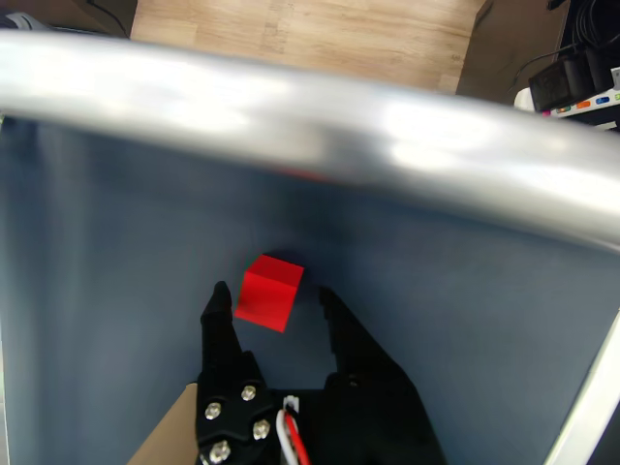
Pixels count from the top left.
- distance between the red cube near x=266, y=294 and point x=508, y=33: 74.5 cm
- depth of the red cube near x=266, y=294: 12.6 cm
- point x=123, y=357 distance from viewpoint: 17.3 cm
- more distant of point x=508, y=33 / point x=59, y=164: point x=508, y=33
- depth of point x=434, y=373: 14.4 cm
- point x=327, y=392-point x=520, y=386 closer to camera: point x=327, y=392
